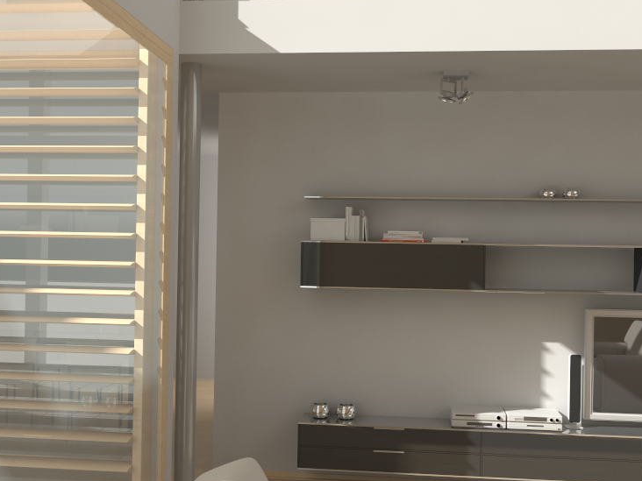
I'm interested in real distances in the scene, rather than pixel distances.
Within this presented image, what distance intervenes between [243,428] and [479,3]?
3.22 meters

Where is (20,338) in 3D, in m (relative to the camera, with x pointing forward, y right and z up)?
(2.70, -1.04, -0.34)

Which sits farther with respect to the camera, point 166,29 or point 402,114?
point 402,114

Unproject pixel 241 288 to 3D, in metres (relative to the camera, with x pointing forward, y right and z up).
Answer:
(5.48, -0.56, -0.34)

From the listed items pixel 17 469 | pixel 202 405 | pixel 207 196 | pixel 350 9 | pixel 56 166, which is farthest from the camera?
pixel 207 196

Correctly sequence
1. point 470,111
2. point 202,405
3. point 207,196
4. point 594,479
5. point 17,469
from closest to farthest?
point 17,469, point 594,479, point 470,111, point 202,405, point 207,196

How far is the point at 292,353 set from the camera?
17.8 feet

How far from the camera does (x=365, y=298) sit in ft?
17.6

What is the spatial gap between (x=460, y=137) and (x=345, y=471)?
2438 millimetres

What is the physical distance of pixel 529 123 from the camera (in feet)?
17.2

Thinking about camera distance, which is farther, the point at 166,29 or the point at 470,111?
the point at 470,111

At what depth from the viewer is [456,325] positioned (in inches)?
209

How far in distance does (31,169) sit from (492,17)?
2.61 metres

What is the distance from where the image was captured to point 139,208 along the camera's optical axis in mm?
3842

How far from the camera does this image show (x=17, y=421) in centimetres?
269

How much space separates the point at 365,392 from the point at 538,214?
1694 mm

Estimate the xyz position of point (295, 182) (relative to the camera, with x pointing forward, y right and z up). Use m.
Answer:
(5.44, -0.18, 0.40)

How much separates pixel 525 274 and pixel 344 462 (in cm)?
174

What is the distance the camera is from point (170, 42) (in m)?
4.27

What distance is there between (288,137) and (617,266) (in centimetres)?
240

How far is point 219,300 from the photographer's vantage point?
5499 millimetres

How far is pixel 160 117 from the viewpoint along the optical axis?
162 inches

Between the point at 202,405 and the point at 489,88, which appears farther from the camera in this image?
the point at 202,405
